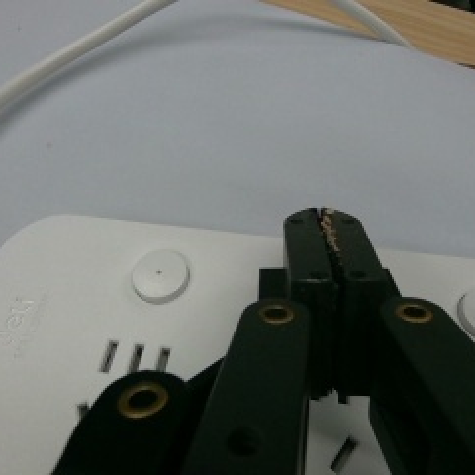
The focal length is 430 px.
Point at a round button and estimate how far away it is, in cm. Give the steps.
Position in the image: (161, 270)
Edges: (133, 277), (189, 277)
Apparent span = 189 - 133 = 56 px
True span ≈ 1.4 cm
Depth = focal length · true span / apparent span = 430 · 1.4 / 56 = 10.8 cm
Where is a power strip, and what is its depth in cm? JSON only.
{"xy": [109, 297], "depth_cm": 11.0}
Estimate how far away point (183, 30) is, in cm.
23.4
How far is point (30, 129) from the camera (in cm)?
18.8
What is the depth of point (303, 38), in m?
0.23
